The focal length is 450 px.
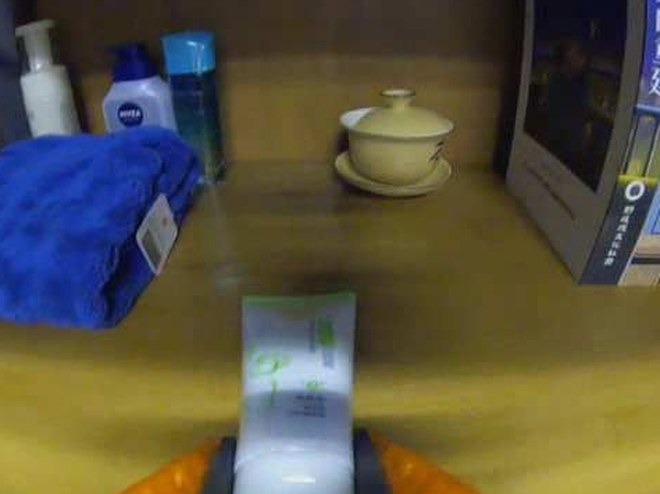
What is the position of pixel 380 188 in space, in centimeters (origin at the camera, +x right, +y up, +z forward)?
(4.0, 5.4, 36.2)

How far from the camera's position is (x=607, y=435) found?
6.52 inches

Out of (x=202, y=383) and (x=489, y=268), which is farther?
(x=489, y=268)

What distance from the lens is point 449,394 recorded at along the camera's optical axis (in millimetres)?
195

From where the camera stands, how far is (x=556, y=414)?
180 millimetres

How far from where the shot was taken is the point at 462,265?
11.28 inches

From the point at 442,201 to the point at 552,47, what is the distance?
168 mm

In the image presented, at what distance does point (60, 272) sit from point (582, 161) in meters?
0.317

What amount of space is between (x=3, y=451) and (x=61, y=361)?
0.068 m

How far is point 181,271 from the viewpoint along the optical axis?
28.2cm

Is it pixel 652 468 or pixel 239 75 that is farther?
pixel 239 75

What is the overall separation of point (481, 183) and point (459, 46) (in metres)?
0.144

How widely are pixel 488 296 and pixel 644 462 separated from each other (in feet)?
0.474

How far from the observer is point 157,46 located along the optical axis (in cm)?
36.3

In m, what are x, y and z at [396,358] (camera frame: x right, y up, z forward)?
(0.034, -0.063, 0.217)

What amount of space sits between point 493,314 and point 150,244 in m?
0.214

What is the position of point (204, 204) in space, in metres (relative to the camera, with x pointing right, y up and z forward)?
(-0.103, 0.041, 0.366)

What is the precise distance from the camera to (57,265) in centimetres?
21.9

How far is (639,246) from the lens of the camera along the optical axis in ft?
0.778

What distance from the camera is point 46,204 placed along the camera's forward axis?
0.824ft

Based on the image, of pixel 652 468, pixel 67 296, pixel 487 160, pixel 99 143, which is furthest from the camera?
pixel 487 160

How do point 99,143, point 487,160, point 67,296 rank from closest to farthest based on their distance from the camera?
point 67,296, point 99,143, point 487,160

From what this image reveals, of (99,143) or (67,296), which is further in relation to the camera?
(99,143)
